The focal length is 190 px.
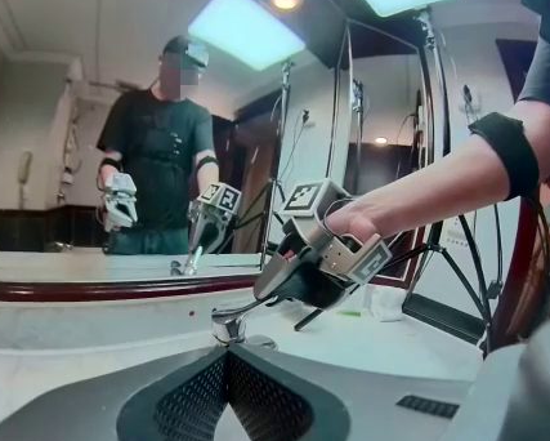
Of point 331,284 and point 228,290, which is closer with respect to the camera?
point 331,284

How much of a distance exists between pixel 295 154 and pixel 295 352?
1059 millimetres

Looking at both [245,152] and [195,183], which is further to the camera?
[245,152]

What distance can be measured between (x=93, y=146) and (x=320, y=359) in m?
2.364

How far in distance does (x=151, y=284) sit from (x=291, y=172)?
3.388ft

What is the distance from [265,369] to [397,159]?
1.056m

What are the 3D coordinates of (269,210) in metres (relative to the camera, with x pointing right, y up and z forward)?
(-0.019, 0.039, 0.775)

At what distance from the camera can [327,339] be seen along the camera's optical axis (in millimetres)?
446

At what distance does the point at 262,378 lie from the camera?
0.226 ft

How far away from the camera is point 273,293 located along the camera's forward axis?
0.855 feet

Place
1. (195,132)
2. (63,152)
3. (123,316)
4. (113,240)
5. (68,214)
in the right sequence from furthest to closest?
(68,214), (63,152), (195,132), (113,240), (123,316)

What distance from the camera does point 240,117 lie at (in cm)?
186.3

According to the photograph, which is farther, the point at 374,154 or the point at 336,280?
the point at 374,154

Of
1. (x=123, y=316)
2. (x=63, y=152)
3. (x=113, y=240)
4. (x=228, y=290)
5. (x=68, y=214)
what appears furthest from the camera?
(x=68, y=214)

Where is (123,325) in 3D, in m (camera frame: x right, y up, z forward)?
(-0.252, -0.177, 0.231)

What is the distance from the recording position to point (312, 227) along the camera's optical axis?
24.2cm

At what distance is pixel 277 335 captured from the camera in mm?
417

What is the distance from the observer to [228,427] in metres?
0.170

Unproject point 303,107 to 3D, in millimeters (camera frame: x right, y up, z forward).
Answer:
(202, 714, 1196)

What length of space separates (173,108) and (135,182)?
0.379 metres

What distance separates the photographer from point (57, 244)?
1.086 metres

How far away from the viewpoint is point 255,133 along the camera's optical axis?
1.830 m

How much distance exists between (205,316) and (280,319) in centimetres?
23.0
